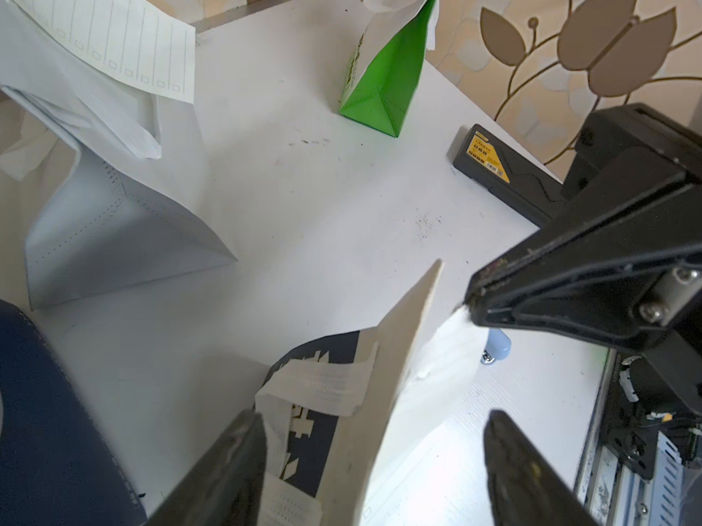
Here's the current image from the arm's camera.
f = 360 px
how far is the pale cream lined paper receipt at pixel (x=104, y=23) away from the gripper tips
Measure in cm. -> approximately 28.9cm
